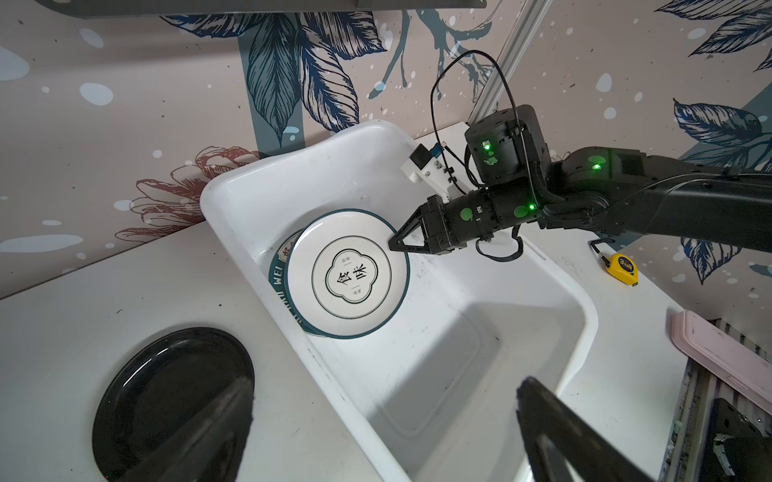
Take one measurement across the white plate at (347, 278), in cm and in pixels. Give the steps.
Physical size ≈ 18.2 cm
Edge pixels: (318, 218), (374, 330)
Size in the image = √((374 − 318)² + (330 − 218)²) = 125 px
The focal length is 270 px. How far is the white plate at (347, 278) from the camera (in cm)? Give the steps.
Distance from the camera = focal length × physical size / size in the image = 270 × 18.2 / 125 = 39.3 cm
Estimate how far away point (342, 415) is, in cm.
22.2
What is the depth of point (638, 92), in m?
0.551
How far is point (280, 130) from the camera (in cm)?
45.4
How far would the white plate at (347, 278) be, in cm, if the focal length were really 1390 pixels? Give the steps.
Distance from the camera = focal length × physical size / size in the image = 1390 × 18.2 / 125 = 202.4 cm
